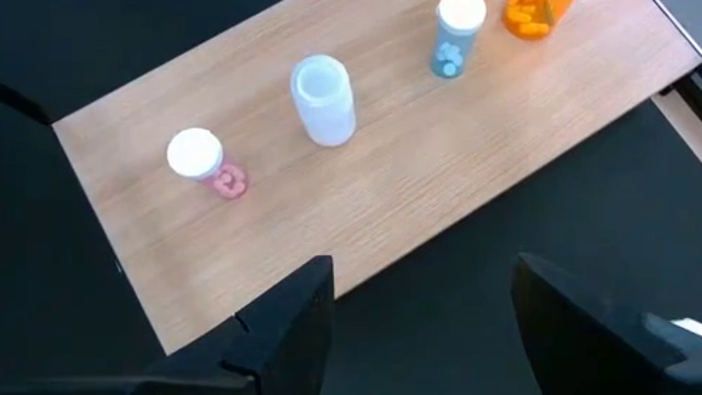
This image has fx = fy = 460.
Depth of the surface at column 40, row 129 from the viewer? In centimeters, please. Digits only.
35.8
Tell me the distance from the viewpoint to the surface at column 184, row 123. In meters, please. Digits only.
0.313
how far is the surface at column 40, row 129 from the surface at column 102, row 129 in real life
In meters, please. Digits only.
0.078
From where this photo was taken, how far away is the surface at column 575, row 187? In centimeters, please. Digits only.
33.0
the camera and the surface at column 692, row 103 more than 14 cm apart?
Yes.
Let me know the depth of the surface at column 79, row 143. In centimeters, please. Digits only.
31.4
